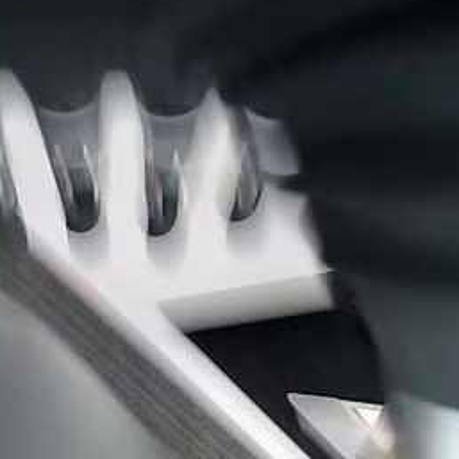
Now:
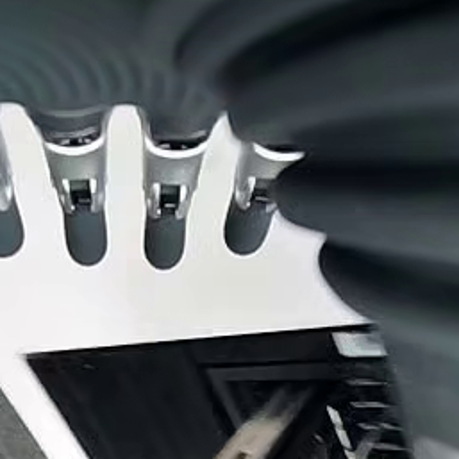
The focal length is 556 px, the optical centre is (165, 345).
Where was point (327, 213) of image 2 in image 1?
on the gripper
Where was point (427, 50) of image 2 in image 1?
on the gripper
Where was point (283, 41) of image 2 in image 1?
on the gripper
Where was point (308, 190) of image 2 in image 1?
on the gripper
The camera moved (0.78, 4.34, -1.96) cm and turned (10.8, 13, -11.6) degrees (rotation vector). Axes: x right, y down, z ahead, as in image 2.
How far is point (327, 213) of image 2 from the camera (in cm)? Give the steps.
In image 1: it moves with the camera, so can't triangulate
Depth by eye ≈ 6.8 cm
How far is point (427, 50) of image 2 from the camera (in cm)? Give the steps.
In image 1: it moves with the camera, so can't triangulate
Depth by eye ≈ 4.9 cm
